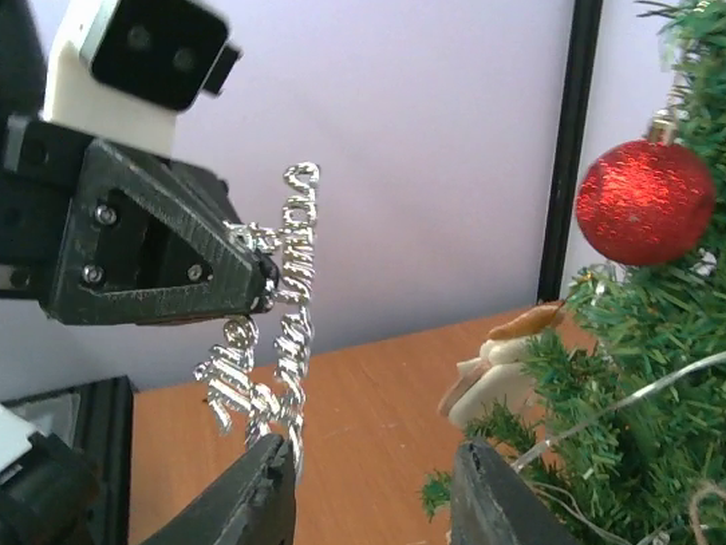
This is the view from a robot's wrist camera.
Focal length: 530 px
Tell me the distance from the viewpoint to point <417, 458>. Answer in m. 0.607 m, roughly.
How far away does point <44, 514> sit from the point where this was shot? Answer in m. Around 0.421 m.
Depth to point <64, 121>, please. Answer in m. Point <64, 121> sits about 0.190 m away.
